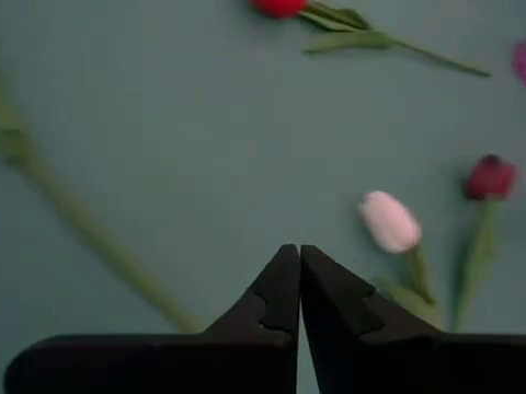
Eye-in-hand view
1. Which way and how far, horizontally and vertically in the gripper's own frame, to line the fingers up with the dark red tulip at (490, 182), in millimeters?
It's 190 millimeters to the right and 38 millimeters down in the gripper's frame.
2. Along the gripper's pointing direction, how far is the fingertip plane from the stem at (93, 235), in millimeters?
Approx. 59 millimeters.
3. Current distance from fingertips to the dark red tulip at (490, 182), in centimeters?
The gap is 28.5 centimeters.
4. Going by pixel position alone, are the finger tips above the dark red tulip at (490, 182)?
No.
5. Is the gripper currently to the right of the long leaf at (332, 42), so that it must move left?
No
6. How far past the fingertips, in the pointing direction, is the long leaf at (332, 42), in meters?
0.217 meters or so.
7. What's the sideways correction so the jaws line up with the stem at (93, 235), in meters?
It comes to 0.095 meters to the left.
